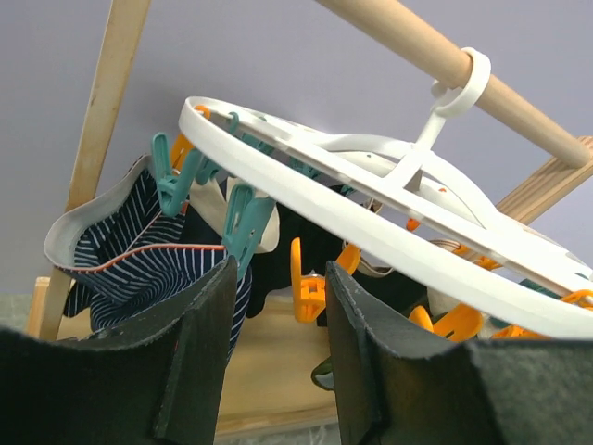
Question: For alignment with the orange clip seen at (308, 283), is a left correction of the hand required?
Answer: No.

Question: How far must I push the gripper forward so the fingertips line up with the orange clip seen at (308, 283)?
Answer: 1.5 centimetres.

